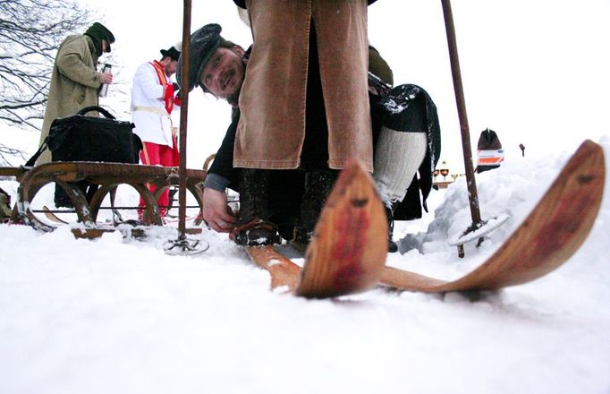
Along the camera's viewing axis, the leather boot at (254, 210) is 5 feet out.
